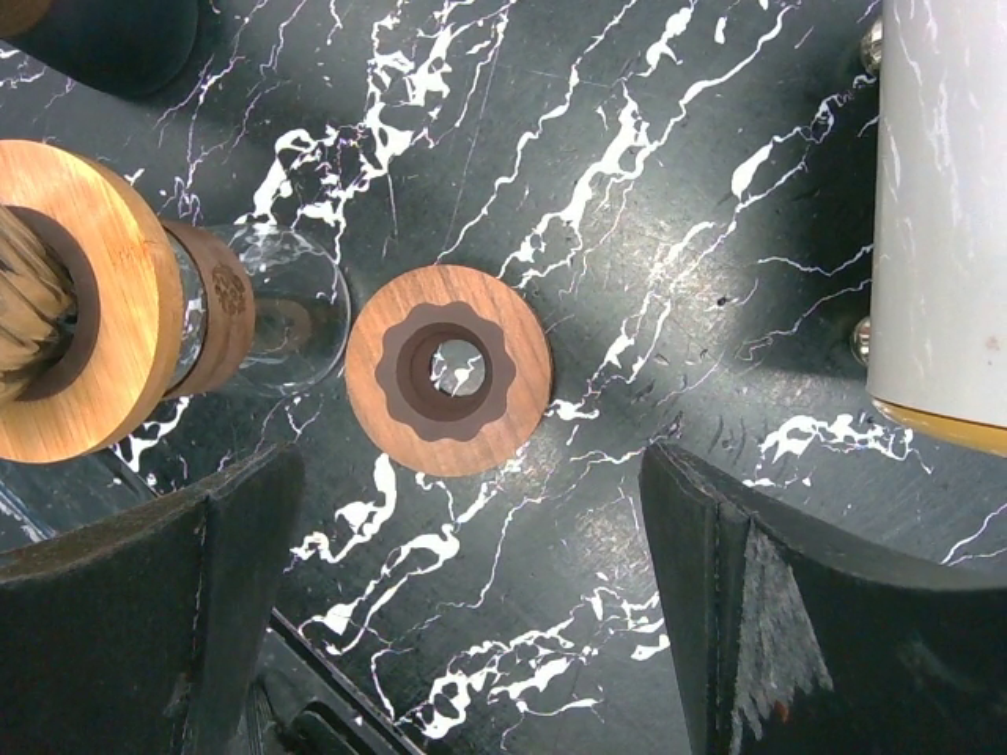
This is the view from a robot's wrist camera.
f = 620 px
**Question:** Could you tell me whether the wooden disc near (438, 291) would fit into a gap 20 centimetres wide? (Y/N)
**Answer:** Y

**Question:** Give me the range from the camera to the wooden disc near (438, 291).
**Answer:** 288 millimetres

